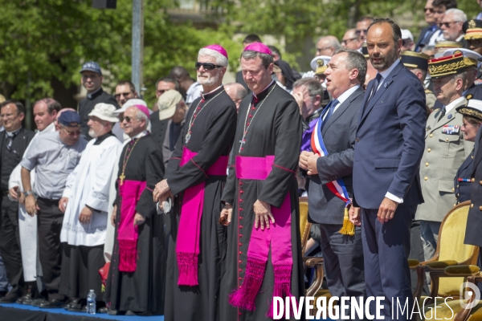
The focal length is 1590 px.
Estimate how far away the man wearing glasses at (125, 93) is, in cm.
1914.1
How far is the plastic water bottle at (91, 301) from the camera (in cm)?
1571.9
